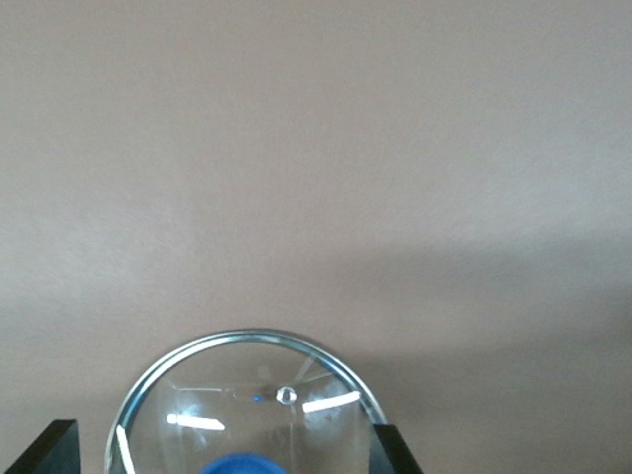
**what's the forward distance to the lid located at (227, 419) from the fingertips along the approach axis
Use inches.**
5.1 inches

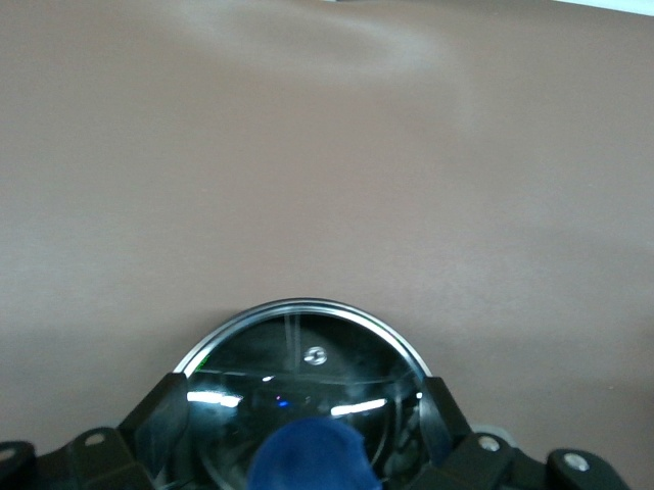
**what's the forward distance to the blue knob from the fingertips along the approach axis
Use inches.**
0.4 inches

